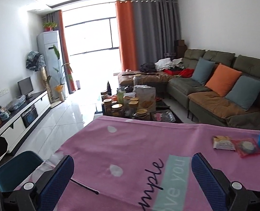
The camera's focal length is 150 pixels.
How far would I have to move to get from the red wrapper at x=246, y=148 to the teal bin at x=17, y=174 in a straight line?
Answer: 28.9 inches
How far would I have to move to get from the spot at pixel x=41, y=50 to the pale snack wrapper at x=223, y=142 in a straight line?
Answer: 143.8 inches
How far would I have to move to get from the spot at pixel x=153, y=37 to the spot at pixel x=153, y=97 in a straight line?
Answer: 112.4 inches
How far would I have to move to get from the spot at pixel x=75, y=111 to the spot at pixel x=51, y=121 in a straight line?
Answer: 18.9 inches
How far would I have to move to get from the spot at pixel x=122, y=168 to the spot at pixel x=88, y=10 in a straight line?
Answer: 169.8 inches
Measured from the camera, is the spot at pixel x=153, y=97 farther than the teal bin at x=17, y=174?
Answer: yes
